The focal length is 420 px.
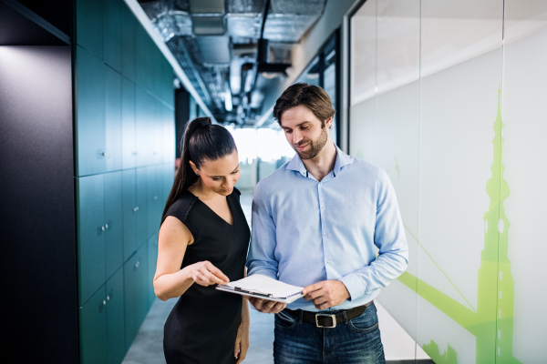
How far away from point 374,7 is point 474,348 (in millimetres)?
2585

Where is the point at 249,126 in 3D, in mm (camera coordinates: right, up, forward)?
(-1247, 2894, 21672)

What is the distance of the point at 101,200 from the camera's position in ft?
9.02

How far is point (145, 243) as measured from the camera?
167 inches

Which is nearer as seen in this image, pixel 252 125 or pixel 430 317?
pixel 430 317

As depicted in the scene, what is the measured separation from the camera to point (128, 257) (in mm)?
3490

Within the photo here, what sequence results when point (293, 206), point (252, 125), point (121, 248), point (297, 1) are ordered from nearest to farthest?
point (293, 206)
point (121, 248)
point (297, 1)
point (252, 125)

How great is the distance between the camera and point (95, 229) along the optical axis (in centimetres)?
262

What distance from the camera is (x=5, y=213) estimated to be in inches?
91.0

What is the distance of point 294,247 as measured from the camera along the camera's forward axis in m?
1.54

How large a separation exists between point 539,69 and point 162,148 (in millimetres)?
4491

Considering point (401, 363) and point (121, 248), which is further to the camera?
point (121, 248)

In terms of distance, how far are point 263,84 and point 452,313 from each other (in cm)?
1019

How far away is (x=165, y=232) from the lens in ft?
4.45

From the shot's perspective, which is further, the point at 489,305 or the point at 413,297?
the point at 413,297

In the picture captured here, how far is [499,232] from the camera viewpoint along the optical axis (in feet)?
5.42

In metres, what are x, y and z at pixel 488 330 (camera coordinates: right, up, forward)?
(0.89, -0.62, 1.75)

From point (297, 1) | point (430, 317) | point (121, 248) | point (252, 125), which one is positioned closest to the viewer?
point (430, 317)

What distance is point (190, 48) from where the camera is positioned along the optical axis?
280 inches

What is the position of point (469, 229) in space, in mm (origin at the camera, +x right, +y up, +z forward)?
(881, -215, 1882)

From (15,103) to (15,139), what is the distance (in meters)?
0.20

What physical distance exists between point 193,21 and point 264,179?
14.4ft

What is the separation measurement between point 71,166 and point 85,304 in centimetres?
81
